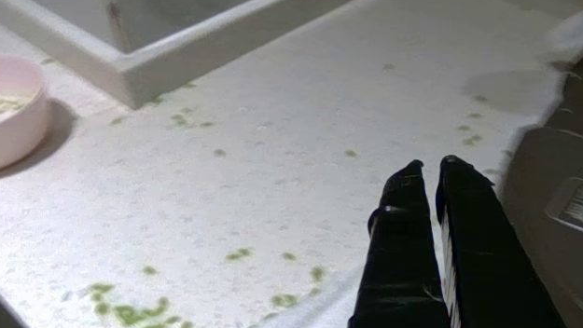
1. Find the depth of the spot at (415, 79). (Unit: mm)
I'd say 576 mm.
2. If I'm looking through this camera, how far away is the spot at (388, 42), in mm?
That's 638 mm.
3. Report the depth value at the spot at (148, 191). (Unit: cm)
Its depth is about 48.8 cm.
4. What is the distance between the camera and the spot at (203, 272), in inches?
16.4 in or so.
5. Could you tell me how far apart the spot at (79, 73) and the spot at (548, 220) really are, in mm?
It's about 539 mm.
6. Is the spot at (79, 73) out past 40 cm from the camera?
yes
